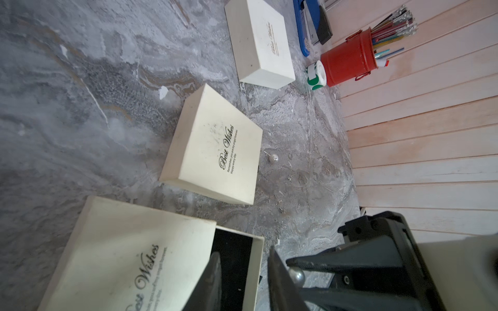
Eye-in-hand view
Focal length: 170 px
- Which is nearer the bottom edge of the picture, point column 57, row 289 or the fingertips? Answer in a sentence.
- Point column 57, row 289 is closer to the bottom edge than the fingertips.
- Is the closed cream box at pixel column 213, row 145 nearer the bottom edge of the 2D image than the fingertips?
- No.
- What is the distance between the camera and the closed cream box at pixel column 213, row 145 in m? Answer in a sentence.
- Measured from the camera, the closed cream box at pixel column 213, row 145 is 0.141 m away.
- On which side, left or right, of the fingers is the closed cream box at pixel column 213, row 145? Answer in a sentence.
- To reach the closed cream box at pixel column 213, row 145, the hand has to go left.
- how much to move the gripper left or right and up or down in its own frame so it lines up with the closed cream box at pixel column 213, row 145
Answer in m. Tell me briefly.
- You'd move 0.025 m left and 0.033 m up.
